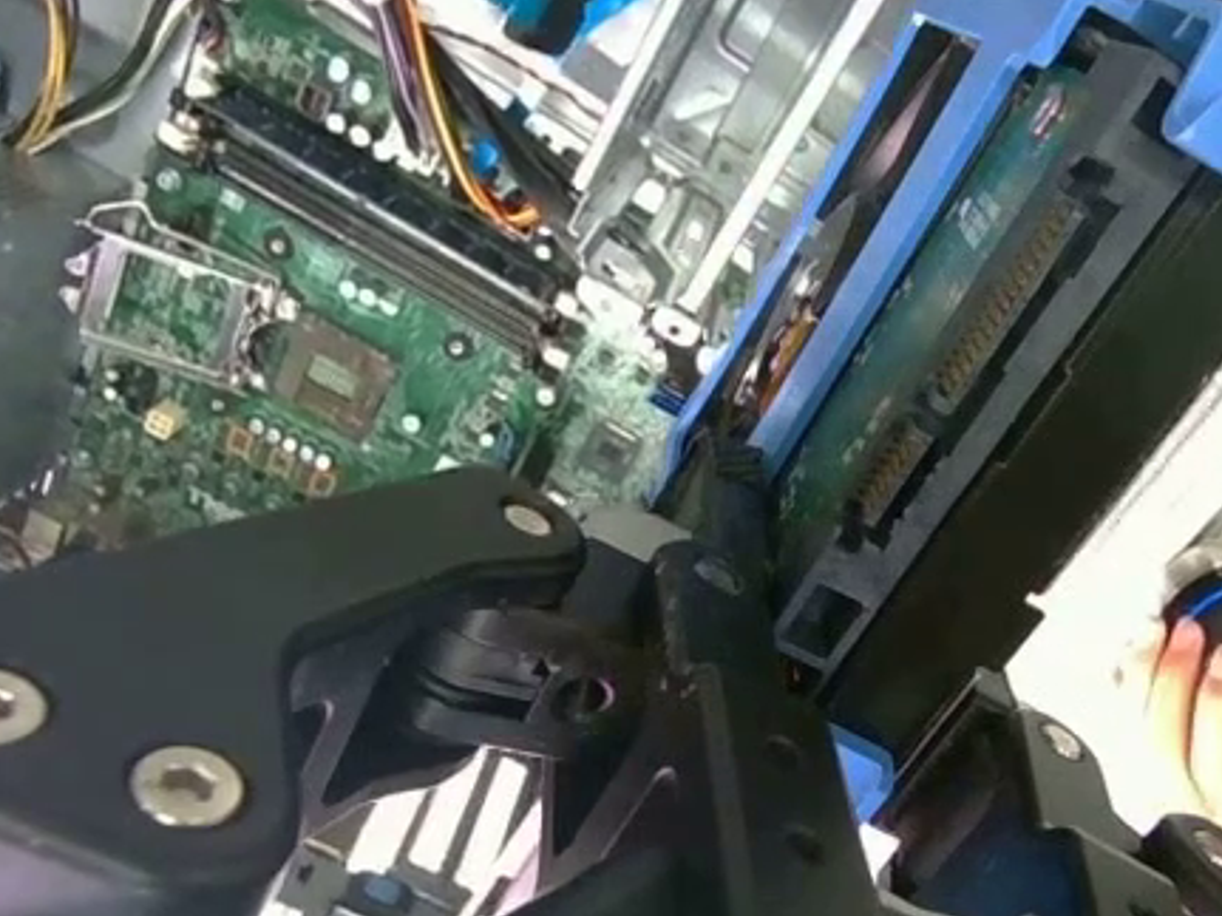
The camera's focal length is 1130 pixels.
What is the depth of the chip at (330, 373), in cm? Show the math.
Physical span ≈ 4.1 cm
Edge pixels: (287, 352), (383, 400)
Apparent span = √((383 - 287)² + (400 - 352)²) = 107 px
Distance = focal length · physical span / apparent span = 1130 · 4.1 / 107 = 43.3 cm
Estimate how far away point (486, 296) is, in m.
0.422
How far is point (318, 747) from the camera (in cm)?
9.1
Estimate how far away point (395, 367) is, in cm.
44.3
